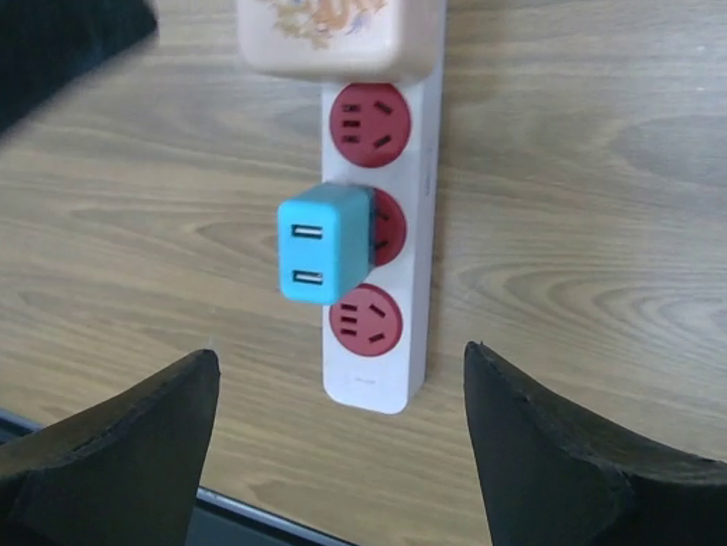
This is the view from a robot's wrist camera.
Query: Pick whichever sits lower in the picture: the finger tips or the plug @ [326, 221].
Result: the finger tips
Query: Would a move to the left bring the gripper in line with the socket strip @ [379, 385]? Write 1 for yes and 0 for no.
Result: 0
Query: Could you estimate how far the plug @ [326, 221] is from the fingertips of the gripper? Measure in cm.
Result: ~7.0 cm
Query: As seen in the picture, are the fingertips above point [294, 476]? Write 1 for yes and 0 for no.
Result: 1
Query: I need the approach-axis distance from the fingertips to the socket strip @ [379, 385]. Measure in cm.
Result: ~5.7 cm
